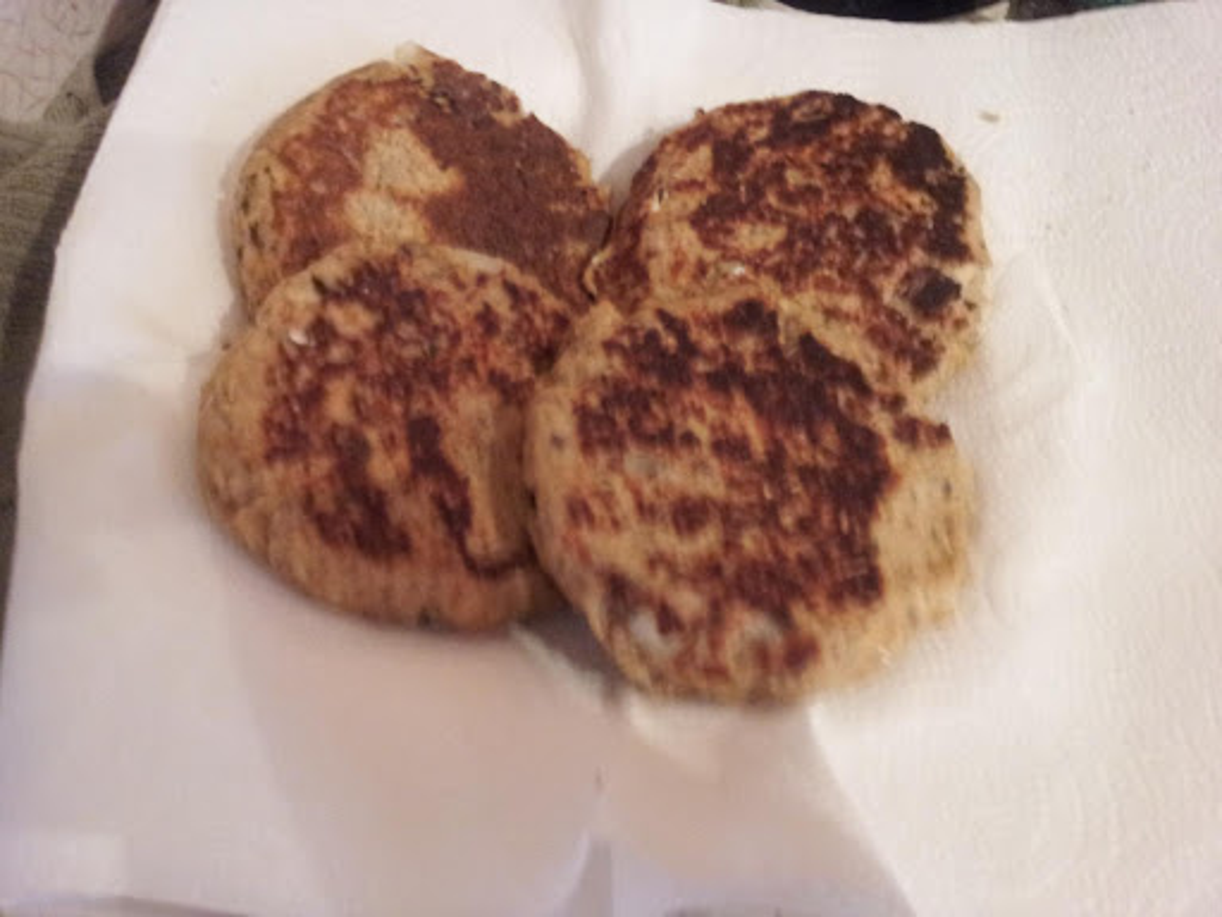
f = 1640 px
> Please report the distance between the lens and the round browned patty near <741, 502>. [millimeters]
318 millimeters.
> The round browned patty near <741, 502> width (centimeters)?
9.0 centimeters.
